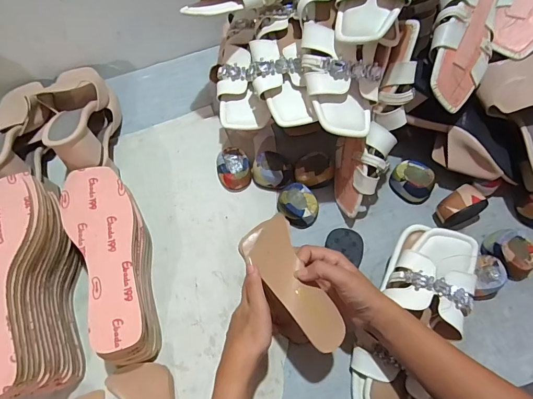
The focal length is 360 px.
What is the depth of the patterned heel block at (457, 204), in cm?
50.3
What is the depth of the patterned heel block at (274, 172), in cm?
55.1
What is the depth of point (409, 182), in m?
0.51
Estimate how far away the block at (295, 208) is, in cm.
52.8
